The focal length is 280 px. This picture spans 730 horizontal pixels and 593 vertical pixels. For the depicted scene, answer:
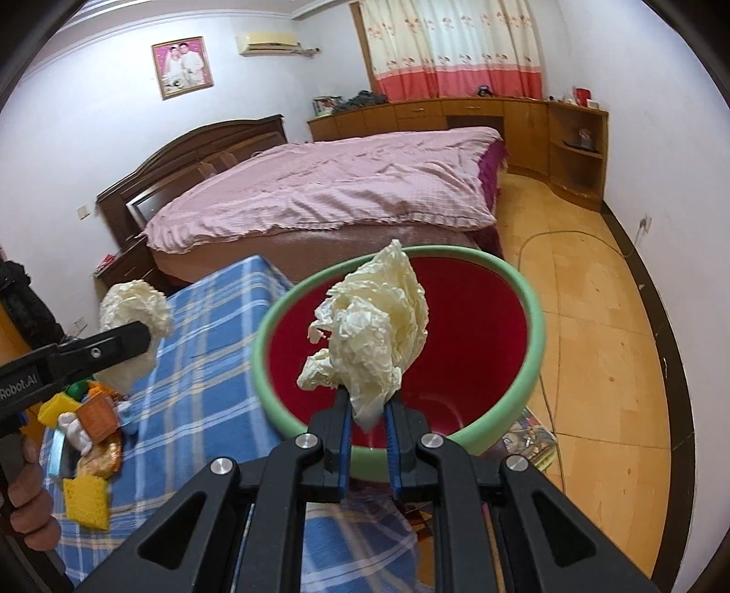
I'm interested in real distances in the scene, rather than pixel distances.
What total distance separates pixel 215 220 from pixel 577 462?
1.569 metres

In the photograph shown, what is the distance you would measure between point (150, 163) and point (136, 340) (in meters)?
2.370

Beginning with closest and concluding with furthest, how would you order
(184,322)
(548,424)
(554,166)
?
(184,322)
(548,424)
(554,166)

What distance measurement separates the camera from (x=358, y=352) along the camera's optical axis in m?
0.096

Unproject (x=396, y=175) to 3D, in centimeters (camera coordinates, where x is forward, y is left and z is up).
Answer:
(75.0, -9.0, 41.9)

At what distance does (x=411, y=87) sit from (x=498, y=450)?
3.238 meters

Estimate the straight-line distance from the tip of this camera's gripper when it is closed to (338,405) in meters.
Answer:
0.035

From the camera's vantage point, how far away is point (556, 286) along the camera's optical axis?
3.316ft

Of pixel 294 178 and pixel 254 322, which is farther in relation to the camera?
pixel 294 178

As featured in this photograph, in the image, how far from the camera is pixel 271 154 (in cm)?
207.2

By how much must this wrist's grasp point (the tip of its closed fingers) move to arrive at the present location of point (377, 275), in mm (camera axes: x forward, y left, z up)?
(-8, -4, 55)

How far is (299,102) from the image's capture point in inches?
102.91

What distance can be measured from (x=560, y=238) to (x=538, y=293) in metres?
0.600

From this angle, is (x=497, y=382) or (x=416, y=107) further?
(x=416, y=107)

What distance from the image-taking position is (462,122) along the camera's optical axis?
7.036 ft

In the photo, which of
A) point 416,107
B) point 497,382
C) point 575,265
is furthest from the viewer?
point 416,107

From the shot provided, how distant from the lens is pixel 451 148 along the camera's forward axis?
105.7 cm

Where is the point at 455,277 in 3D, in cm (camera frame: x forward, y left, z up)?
(29.4, -9.7, 4.4)

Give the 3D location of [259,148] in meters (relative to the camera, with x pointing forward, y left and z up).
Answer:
(2.269, 1.052, 1.669)

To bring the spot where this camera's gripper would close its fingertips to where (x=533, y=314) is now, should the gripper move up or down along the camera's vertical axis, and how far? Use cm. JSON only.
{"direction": "up", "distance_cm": 3.8}

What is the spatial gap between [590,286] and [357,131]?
111.70 inches

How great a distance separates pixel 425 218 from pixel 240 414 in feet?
1.818

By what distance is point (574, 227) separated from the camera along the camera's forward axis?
134.6cm

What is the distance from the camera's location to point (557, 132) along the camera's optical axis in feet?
4.860

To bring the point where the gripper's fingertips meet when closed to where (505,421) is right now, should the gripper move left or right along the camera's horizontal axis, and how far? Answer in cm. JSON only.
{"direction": "right", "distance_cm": 8.4}

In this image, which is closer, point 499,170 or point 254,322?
point 254,322

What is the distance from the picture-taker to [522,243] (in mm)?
1290
